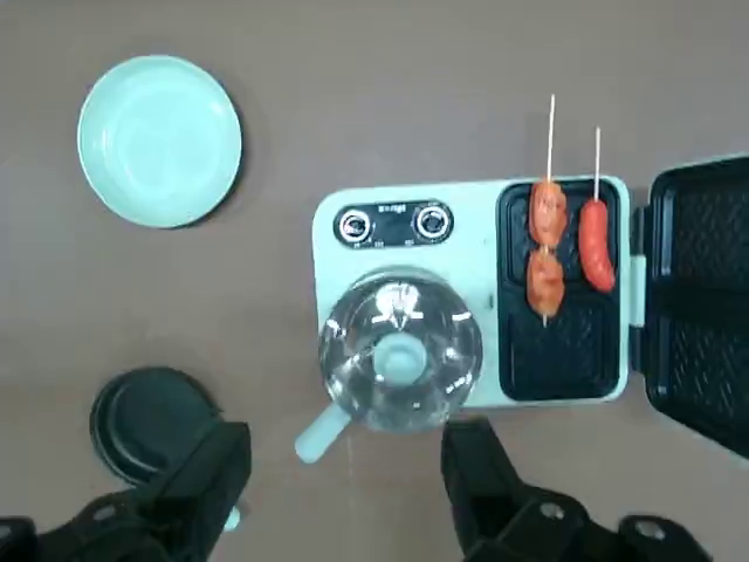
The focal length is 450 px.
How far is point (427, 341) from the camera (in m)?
0.423
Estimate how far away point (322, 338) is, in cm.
43.1
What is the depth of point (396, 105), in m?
0.545
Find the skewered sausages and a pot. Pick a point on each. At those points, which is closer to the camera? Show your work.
Skewered sausages: pixel (545, 281), depth ≈ 48.7 cm
Pot: pixel (399, 351), depth ≈ 40.4 cm
Compare the depths: 40.4 < 48.7
Answer: pot
